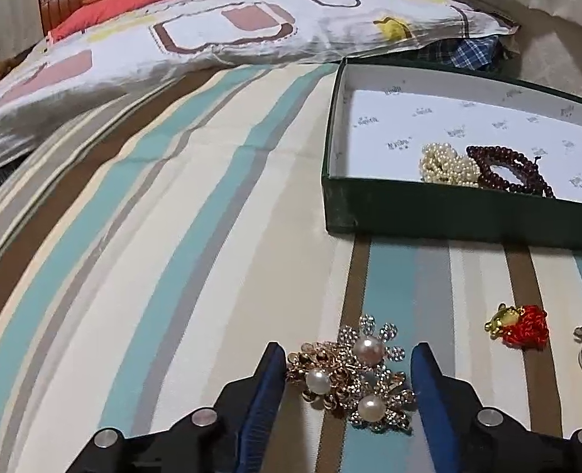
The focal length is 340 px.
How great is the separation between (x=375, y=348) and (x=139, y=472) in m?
0.093

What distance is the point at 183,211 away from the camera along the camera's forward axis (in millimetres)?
202

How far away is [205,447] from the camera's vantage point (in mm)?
67

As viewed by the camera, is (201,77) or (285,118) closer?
(285,118)

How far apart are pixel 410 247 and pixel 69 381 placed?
18.3 centimetres

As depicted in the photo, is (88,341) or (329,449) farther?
(88,341)

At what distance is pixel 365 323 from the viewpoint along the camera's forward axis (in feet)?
0.454

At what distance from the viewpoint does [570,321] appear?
0.402 ft

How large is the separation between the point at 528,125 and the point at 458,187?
8.43 inches

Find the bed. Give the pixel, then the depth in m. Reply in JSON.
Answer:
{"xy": [126, 254], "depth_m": 0.182}

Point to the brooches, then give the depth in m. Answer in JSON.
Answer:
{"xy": [356, 379], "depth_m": 0.118}

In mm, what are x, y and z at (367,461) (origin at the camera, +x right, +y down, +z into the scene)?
(24, 78, 98)

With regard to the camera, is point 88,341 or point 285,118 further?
point 285,118

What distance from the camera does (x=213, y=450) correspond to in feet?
0.222

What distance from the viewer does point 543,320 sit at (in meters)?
0.118

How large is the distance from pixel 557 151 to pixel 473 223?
176mm

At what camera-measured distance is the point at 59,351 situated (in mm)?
140

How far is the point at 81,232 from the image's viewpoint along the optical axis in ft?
0.664

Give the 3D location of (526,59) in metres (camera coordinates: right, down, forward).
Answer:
(0.655, -0.548, 0.734)
